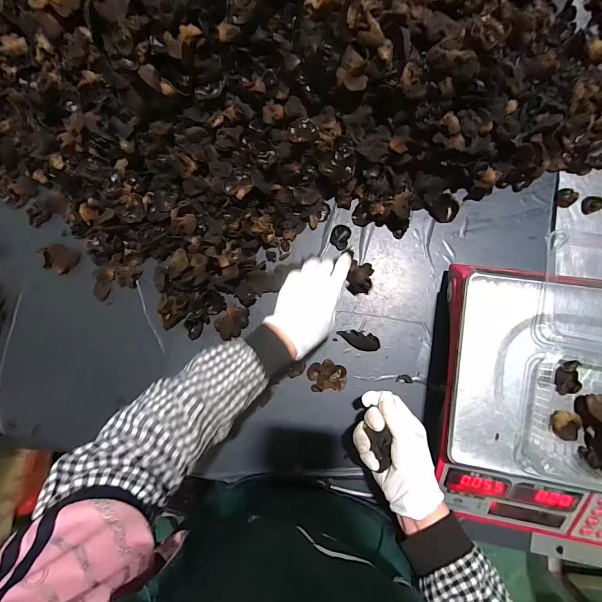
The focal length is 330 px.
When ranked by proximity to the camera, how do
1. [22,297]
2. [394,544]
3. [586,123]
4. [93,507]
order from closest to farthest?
1. [93,507]
2. [394,544]
3. [586,123]
4. [22,297]

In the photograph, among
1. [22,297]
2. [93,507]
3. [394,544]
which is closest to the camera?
[93,507]

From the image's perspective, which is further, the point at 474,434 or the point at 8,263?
the point at 8,263

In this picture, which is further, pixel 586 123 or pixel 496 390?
pixel 586 123

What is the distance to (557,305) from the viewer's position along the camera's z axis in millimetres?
375

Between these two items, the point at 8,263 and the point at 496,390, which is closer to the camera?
the point at 496,390

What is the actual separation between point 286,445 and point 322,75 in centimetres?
53.4

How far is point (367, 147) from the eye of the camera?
469mm

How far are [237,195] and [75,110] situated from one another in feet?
0.851

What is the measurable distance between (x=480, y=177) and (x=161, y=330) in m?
0.535

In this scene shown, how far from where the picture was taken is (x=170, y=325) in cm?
53.5

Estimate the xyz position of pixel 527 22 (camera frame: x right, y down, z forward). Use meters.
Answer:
(0.268, -0.330, 0.396)

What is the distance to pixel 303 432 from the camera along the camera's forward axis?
0.503 metres

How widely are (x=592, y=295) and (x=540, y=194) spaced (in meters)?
0.194

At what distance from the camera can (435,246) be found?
1.657 ft

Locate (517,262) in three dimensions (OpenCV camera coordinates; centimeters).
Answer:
(31.9, -5.7, 49.3)

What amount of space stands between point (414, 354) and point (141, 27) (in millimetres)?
554

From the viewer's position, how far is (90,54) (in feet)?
1.465

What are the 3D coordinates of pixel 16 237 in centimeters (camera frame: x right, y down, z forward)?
(-50.4, -11.2, 59.1)

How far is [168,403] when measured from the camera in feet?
1.147

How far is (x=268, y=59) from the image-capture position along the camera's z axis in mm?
452

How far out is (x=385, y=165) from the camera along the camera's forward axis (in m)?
0.495

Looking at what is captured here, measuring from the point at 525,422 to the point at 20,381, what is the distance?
742mm
